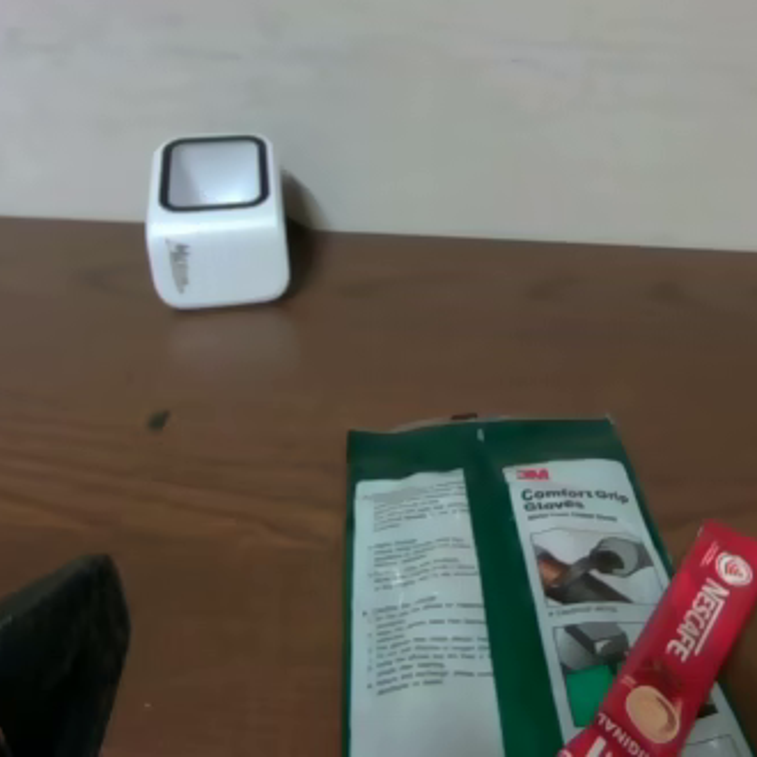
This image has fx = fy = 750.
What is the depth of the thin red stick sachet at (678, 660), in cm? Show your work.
Actual size ≈ 2.9 cm
Edges: (639, 635), (714, 683)
Apparent size = √((714 - 639)² + (683 - 635)²) = 89 px
Depth = focal length · actual size / apparent size = 750 · 2.9 / 89 = 24.4 cm
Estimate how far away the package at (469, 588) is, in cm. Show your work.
Actual size ≈ 12.6 cm
Edges: (347, 588), (664, 588)
Apparent size = 664 - 347 = 317 px
Depth = focal length · actual size / apparent size = 750 · 12.6 / 317 = 29.8 cm
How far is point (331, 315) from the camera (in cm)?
50.4
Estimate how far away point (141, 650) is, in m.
0.280
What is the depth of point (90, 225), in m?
0.629
